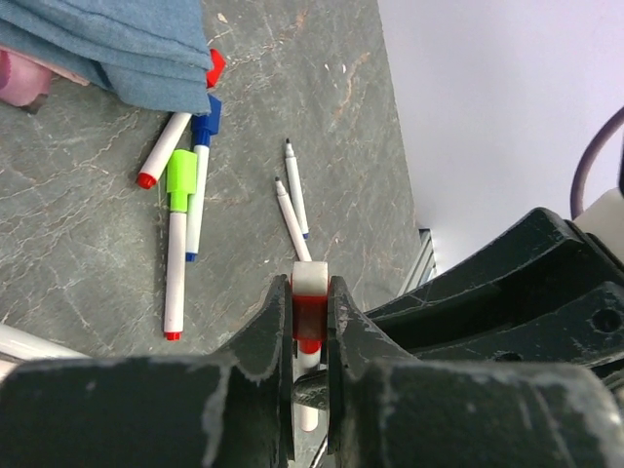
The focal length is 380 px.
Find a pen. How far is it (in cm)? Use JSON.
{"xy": [182, 163], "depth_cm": 21.5}
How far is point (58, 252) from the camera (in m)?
0.165
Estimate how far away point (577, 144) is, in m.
0.570
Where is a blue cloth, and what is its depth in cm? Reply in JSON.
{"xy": [141, 49], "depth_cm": 16.8}
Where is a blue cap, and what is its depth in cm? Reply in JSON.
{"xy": [205, 126], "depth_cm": 23.1}
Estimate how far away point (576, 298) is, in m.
0.140
